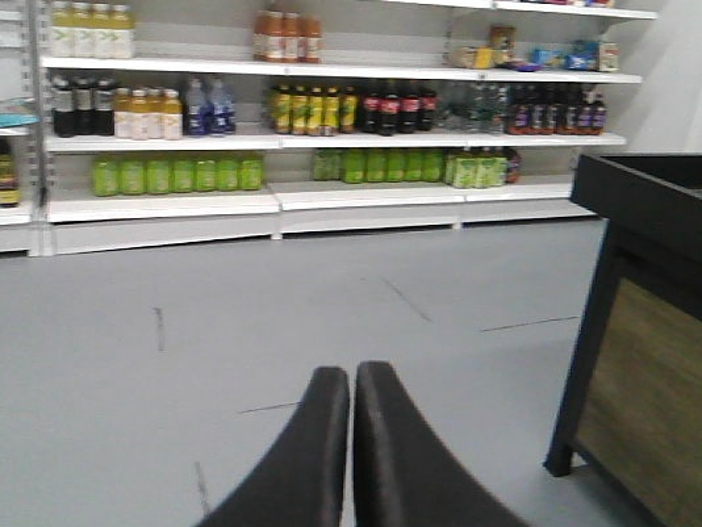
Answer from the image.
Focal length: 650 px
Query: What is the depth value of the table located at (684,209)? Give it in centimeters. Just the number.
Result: 107.2
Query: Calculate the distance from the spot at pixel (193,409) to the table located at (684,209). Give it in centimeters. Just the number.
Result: 119.3
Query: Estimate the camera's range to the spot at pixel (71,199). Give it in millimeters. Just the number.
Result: 2600
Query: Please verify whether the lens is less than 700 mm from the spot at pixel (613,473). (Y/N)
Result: N
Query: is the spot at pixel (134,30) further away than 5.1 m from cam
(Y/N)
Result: N
